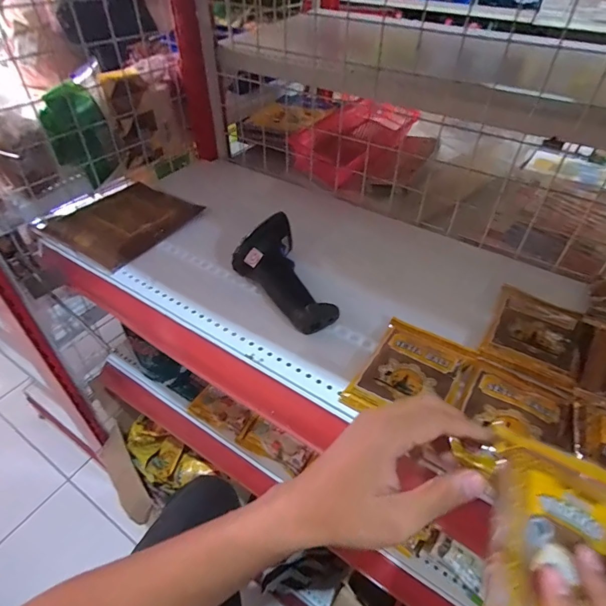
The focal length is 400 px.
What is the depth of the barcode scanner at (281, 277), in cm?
47.4
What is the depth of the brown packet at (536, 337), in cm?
44.7
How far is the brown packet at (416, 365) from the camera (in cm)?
40.0
